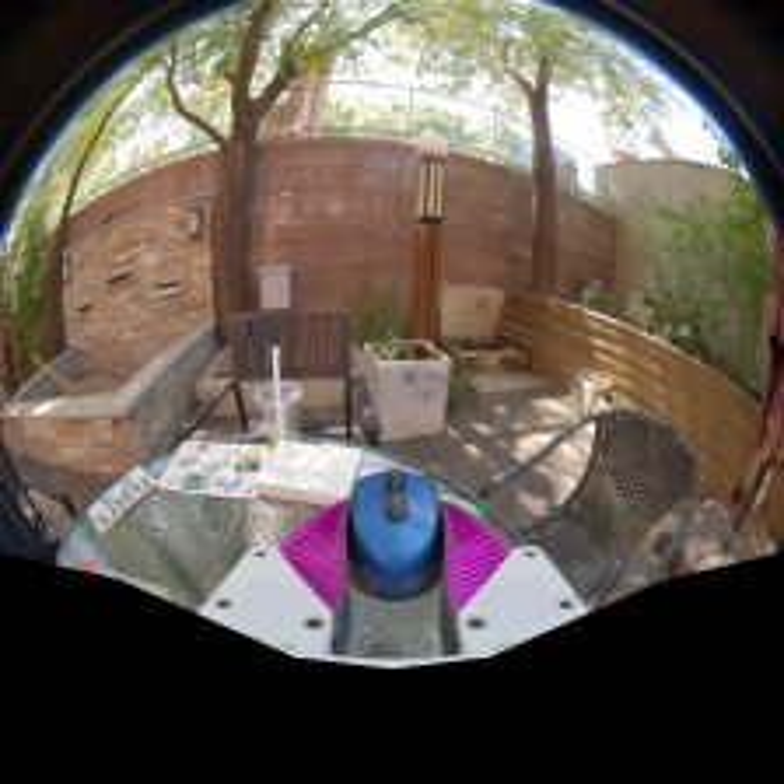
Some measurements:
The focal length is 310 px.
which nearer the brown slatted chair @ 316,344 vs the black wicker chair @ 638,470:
The black wicker chair.
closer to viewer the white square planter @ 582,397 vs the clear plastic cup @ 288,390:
The clear plastic cup.
